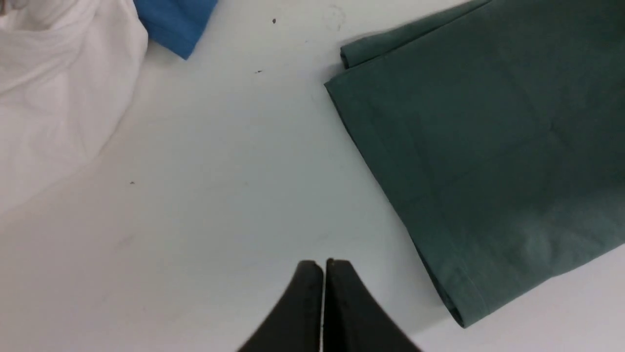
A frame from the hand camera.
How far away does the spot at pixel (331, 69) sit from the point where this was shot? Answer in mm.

~382 mm

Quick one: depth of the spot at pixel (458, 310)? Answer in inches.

~13.3 in

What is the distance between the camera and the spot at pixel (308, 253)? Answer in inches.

~14.5 in

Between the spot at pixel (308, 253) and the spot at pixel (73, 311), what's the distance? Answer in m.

~0.200 m

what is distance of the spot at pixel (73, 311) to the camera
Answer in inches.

~14.4 in

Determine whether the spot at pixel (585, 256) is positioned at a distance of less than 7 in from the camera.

no

